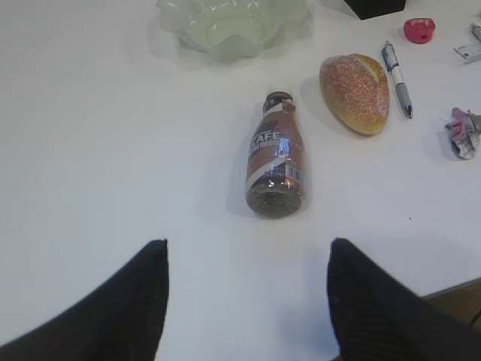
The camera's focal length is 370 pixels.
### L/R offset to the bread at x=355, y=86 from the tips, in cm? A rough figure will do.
Right: 12 cm

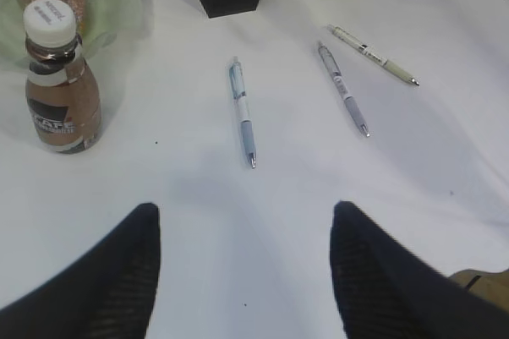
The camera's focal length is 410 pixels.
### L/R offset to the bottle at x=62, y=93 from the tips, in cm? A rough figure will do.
Left: 14 cm

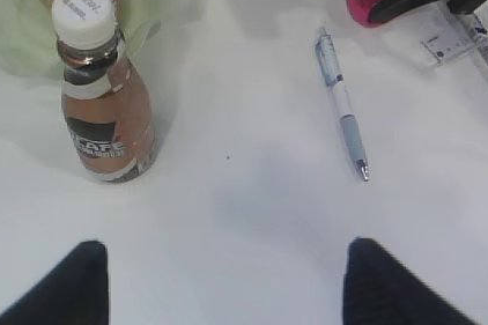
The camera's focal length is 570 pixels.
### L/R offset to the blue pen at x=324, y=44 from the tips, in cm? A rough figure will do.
Right: 9 cm

